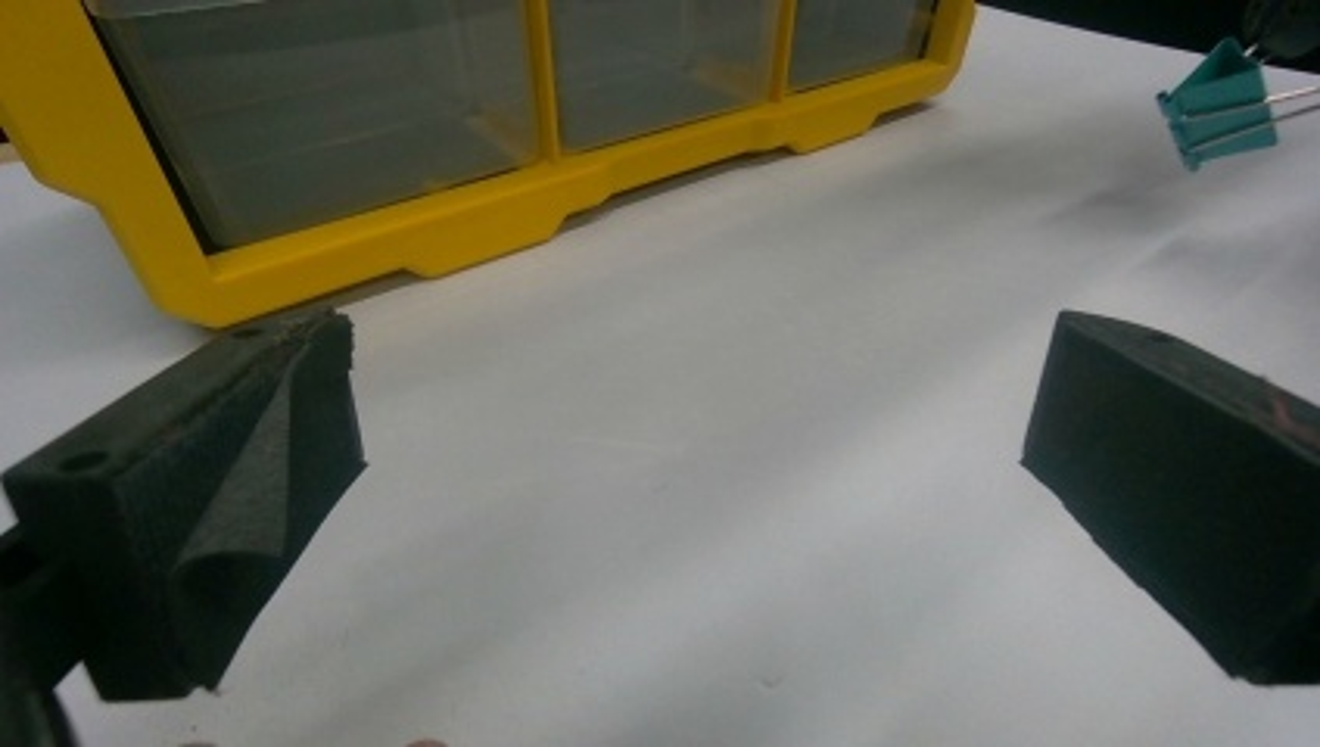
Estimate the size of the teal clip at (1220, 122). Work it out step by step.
True size ≈ 3.8 cm
Opposite edges: (1202, 63), (1231, 155)
Size in the image = √((1231 - 1202)² + (155 - 63)²) = 96 px
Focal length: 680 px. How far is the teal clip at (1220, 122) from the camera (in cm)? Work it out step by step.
Distance = focal length · true size / size in the image = 680 · 3.8 / 96 = 26.9 cm
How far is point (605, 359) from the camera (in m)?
0.21
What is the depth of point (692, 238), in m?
0.27
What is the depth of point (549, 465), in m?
0.18
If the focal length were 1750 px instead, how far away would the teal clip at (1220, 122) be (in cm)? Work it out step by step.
Distance = focal length · true size / size in the image = 1750 · 3.8 / 96 = 69.3 cm
